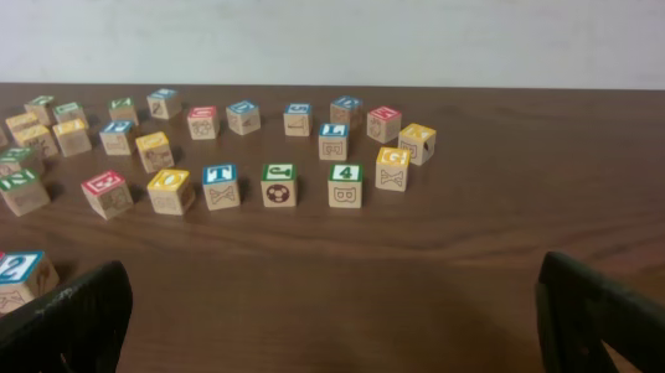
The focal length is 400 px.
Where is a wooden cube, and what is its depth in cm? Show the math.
Position in the image: (22, 191)
Opposite edges: (14, 174), (32, 209)
Span in the image = sqrt((32 - 14)^2 + (209 - 174)^2) = 39 px
Actual span ≈ 3.7 cm
Depth = focal length * actual span / span in the image = 400 * 3.7 / 39 = 37.9 cm
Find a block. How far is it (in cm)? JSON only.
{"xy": [22, 278], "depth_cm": 27.2}
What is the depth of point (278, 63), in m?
0.610
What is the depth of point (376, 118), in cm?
46.3
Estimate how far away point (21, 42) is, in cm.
63.2
